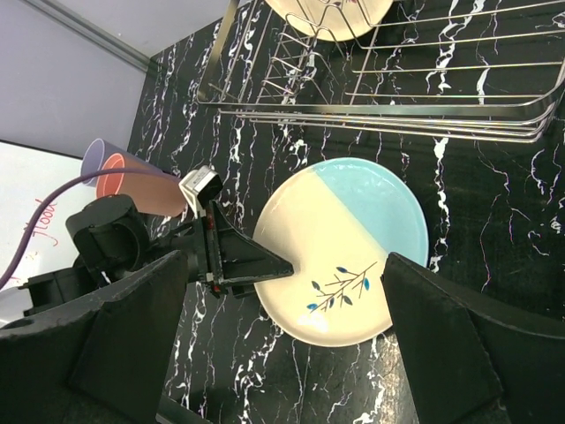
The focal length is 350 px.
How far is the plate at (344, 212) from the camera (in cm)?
37.7
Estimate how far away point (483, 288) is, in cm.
30.2
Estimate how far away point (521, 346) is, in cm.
6.1
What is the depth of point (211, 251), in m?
0.38
